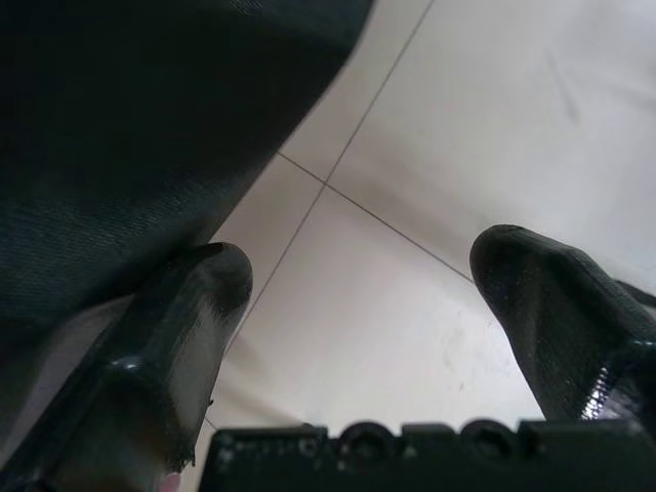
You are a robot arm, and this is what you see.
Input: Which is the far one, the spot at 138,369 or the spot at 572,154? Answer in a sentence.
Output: The spot at 572,154 is further away.
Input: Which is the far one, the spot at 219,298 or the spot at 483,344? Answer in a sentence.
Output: The spot at 483,344 is further away.
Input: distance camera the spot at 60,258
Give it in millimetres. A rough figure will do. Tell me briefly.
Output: Close to 70 mm.
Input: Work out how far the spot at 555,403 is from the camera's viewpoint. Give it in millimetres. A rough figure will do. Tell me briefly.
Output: Depth: 72 mm.
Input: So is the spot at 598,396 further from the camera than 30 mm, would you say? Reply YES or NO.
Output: YES
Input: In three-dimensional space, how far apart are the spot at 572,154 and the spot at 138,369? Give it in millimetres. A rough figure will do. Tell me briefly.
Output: Straight line: 691 mm.
